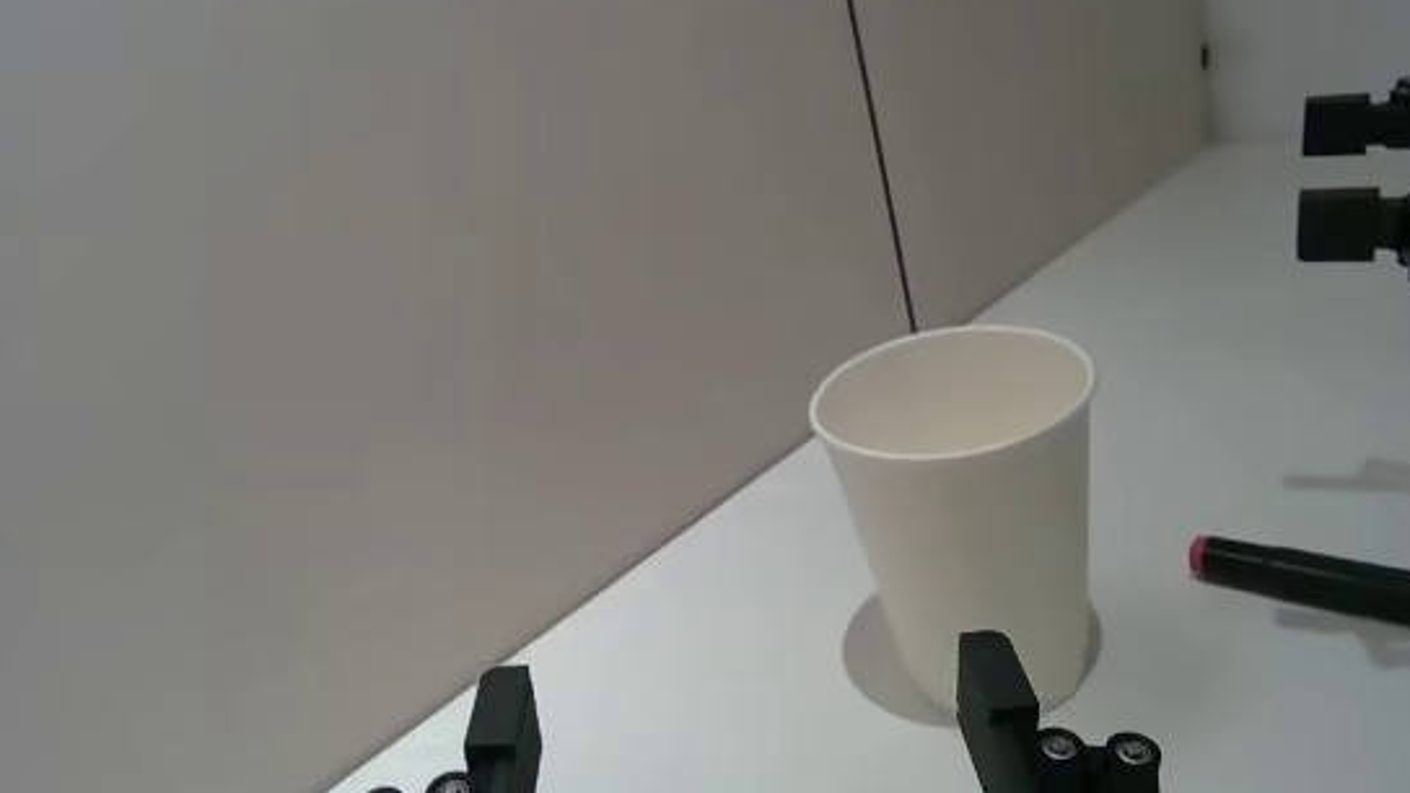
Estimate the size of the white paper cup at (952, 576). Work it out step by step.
Physical size ≈ 12.4 cm
Opposite edges: (952, 330), (952, 711)
Size in pixels = 711 − 330 = 381 px
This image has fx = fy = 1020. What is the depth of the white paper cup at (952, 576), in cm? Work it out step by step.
Depth = focal length × physical size ÷ size in pixels = 1020 × 12.4 ÷ 381 = 33.2 cm
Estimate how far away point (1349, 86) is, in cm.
70.9
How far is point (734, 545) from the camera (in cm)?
45.3
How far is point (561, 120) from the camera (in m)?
0.417
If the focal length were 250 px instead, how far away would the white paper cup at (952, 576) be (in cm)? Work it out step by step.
Depth = focal length × physical size ÷ size in pixels = 250 × 12.4 ÷ 381 = 8.1 cm
